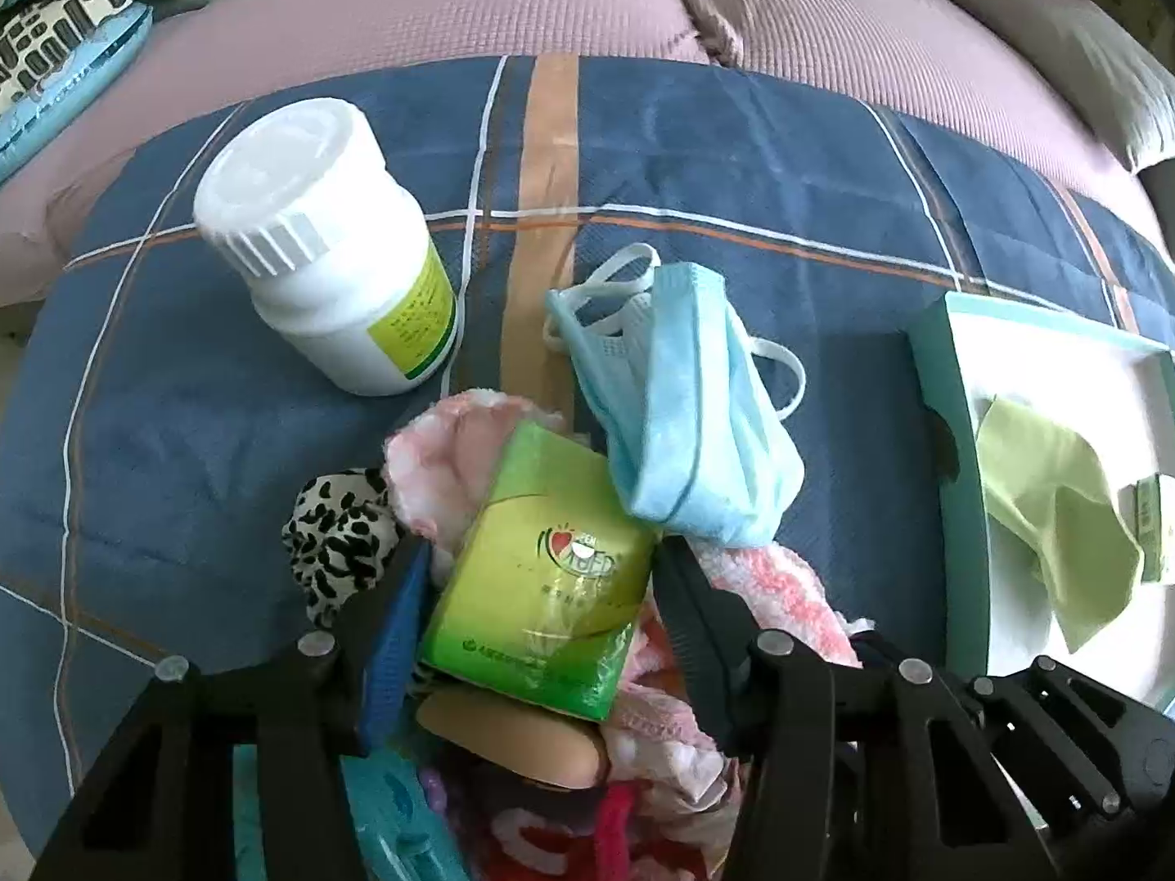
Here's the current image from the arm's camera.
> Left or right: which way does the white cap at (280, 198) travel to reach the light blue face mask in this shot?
right
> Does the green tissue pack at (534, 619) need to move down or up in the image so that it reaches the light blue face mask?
up
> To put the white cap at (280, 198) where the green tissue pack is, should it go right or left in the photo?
right
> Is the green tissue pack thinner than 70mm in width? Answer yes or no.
yes
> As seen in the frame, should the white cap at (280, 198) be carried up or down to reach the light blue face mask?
down
